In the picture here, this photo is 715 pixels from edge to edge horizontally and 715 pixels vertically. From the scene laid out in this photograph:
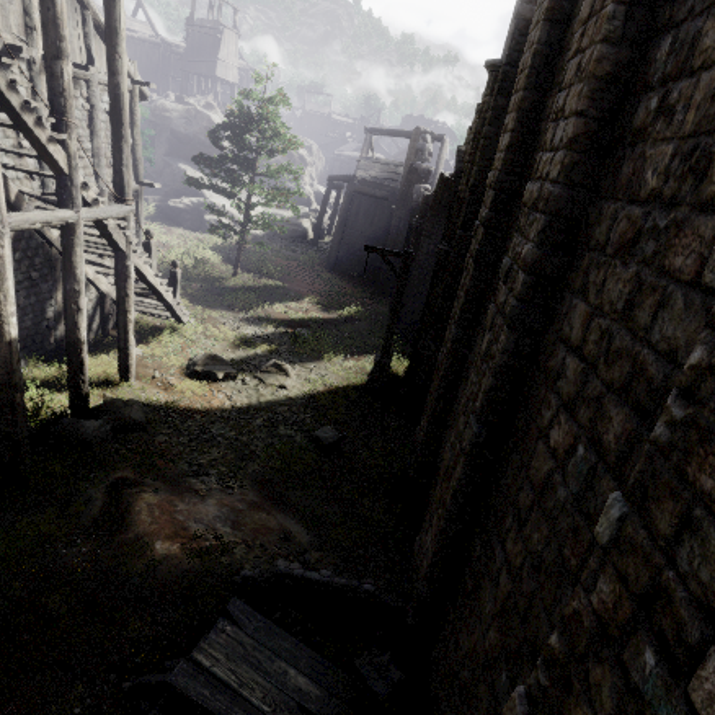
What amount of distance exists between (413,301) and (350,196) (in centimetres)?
1143

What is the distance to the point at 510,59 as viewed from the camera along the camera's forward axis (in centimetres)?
1383

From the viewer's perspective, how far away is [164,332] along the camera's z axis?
17747mm

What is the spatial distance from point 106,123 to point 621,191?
15454 mm

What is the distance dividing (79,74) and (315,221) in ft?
88.2

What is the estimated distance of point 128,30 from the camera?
5084cm

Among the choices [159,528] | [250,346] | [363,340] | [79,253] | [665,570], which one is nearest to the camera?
[665,570]

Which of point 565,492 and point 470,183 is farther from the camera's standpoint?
point 470,183

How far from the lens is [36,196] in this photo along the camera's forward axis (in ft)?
40.0

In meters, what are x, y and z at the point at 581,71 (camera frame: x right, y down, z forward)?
(2.40, -3.04, 5.97)

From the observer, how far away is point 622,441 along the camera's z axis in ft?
12.7

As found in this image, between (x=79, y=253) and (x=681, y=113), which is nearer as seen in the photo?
(x=681, y=113)

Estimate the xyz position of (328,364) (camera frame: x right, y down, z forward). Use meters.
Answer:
(-1.08, 0.34, 19.27)

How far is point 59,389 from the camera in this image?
44.8 feet

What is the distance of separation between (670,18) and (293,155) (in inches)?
1632

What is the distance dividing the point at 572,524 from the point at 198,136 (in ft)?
128

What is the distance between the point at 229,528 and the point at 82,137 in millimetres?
11490

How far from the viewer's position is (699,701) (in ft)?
6.35

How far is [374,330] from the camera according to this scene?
23584mm

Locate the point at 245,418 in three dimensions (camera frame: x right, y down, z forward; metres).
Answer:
(-3.17, 1.77, 14.58)

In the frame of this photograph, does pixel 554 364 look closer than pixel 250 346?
Yes

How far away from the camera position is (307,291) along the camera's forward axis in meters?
27.1

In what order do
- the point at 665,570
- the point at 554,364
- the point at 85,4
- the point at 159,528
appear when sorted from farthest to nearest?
the point at 85,4
the point at 159,528
the point at 554,364
the point at 665,570
